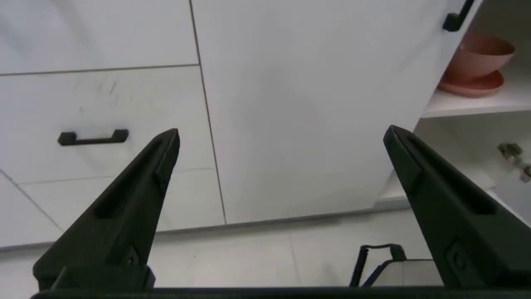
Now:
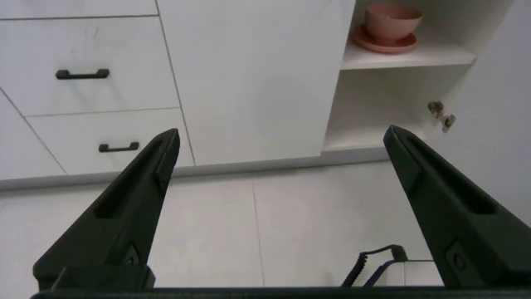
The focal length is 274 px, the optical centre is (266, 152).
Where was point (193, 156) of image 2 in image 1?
[224, 213]
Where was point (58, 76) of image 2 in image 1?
[62, 142]
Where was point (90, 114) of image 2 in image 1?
[101, 178]
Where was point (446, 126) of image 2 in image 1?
[527, 175]
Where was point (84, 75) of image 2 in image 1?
[95, 140]
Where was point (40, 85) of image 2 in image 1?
[37, 150]
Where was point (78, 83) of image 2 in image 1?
[88, 147]
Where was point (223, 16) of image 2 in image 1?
[286, 64]
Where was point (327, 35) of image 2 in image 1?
[413, 82]
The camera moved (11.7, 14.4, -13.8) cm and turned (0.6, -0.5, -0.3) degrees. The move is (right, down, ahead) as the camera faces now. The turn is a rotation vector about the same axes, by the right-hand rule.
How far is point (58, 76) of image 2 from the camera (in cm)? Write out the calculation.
In image 1: (62, 142)
Lens distortion: small
Without the rotation = (62, 142) rotated by (-0.6, 0.5, 0.3) degrees = (66, 144)
Shift in y = 144 - 76 = 68 px
Pixels from centre = 144 - 152 = -8 px
Depth = (focal length * move down - pixels from centre * move ahead) / shift = (274 * 14.4 - (-8) * (-13.8)) / 68 = (3945.6 - 110.4) / 68 = 3835.2 / 68 = 56.4 cm
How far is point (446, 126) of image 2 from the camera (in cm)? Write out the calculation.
In image 1: (527, 175)
Lens distortion: small
Without the rotation = (527, 175) rotated by (-0.6, 0.5, 0.3) degrees = (532, 179)
Shift in x = 532 - 446 = 86 px
Pixels from centre = 532 - 266 = 266 px
Depth = (focal length * move right - pixels from centre * move ahead) / shift = (274 * 11.7 - 266 * (-13.8)) / 86 = (3205.8 - (-3670.8)) / 86 = 6876.6 / 86 = 80.0 cm
